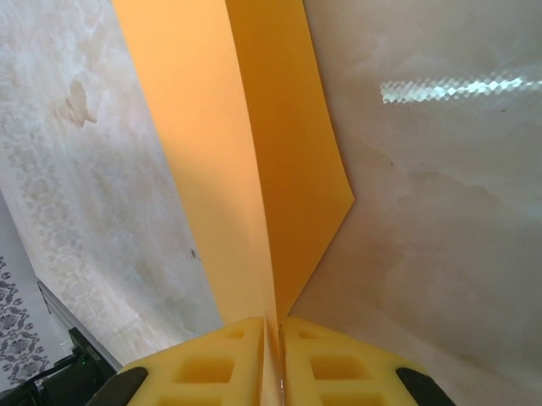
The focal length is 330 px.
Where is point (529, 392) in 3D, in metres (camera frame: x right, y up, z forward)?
(0.059, -0.043, 0.075)

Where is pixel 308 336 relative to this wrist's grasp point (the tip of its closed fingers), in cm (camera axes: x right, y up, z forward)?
(0.8, 0.5, -1.5)

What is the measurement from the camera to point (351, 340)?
7.4 centimetres

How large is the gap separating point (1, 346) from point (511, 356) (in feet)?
2.695

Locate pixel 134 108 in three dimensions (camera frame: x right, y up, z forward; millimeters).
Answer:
(-64, 46, 155)

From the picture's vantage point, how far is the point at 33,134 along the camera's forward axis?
0.294m

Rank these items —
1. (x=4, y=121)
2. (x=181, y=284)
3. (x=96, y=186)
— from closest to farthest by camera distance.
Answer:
(x=181, y=284)
(x=96, y=186)
(x=4, y=121)

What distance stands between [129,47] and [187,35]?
4.2cm

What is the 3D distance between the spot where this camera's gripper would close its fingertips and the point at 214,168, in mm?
62

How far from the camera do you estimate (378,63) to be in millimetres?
74

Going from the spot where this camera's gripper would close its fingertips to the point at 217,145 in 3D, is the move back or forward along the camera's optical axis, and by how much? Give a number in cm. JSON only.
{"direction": "forward", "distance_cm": 2.5}

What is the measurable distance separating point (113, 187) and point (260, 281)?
128 millimetres

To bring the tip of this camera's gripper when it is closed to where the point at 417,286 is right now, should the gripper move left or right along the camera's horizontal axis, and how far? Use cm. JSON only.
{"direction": "right", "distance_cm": 3.7}

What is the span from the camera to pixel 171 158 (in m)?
0.142

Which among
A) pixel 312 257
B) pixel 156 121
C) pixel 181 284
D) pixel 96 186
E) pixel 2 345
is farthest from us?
pixel 2 345

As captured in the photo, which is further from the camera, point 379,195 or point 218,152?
point 218,152

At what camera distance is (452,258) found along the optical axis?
77 millimetres

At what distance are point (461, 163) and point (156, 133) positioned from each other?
0.124 m

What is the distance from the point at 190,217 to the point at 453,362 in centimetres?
11.0

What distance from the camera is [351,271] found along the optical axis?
3.91 inches

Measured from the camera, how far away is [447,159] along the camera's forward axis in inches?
2.80

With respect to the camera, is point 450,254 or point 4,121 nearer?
point 450,254

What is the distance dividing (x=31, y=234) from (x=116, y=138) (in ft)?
1.374

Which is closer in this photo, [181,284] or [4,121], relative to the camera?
[181,284]

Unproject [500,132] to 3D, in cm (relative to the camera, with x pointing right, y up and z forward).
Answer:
(4.4, 1.4, 6.3)

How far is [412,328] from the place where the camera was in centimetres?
9.1

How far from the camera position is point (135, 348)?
30.3 centimetres
